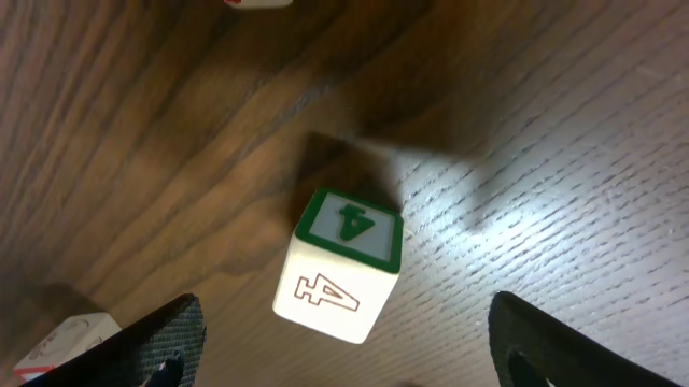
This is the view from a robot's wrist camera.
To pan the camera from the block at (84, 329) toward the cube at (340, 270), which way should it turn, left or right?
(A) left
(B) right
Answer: (B) right
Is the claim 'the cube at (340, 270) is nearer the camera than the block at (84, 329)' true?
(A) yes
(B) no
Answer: (A) yes
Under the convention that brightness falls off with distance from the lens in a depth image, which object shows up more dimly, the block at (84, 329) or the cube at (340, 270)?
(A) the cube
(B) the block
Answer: (B) the block
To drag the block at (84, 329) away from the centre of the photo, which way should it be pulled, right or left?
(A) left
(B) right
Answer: (A) left
